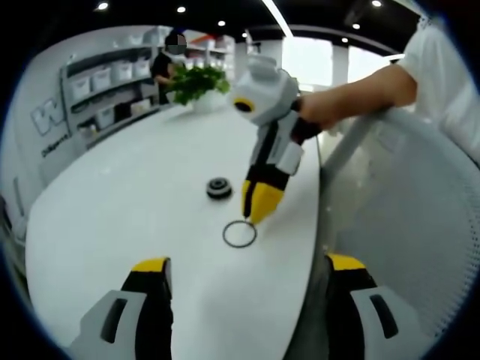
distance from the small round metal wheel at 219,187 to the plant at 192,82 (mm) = 694
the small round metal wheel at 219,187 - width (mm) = 41
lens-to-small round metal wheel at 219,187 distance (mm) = 255
